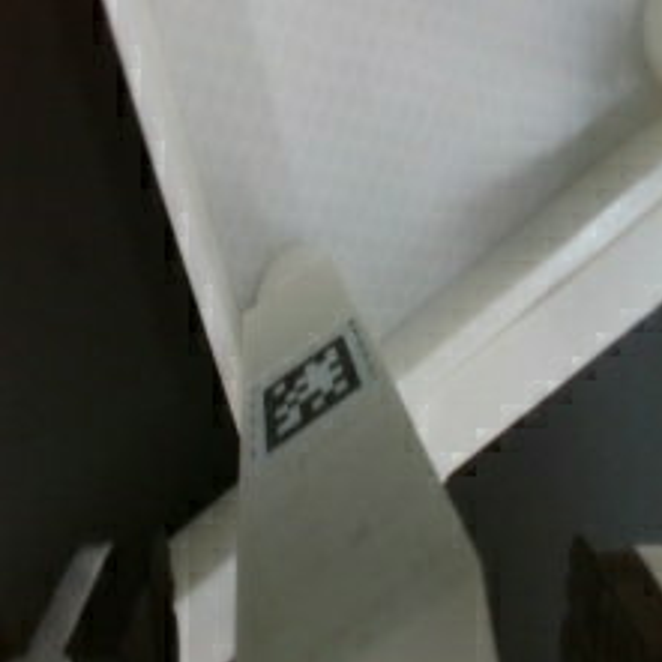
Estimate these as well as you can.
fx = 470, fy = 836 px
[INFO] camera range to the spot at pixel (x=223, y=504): 184 millimetres.
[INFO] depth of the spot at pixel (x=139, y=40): 132 millimetres.
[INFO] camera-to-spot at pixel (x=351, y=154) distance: 172 millimetres.
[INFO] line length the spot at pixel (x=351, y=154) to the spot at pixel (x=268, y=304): 45 millimetres.
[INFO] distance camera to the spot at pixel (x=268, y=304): 158 millimetres.
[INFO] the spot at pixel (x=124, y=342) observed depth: 173 millimetres.
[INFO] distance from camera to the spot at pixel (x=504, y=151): 180 millimetres.
